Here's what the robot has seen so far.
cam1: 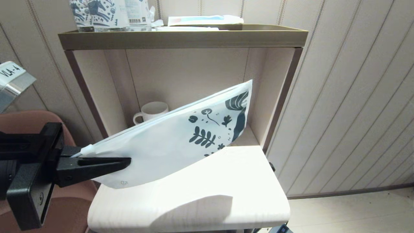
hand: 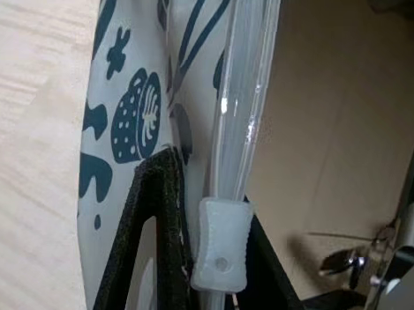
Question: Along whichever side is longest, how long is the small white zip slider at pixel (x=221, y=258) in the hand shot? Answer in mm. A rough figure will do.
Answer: 15 mm

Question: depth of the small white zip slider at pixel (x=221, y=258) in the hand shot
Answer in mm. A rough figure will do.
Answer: 91 mm

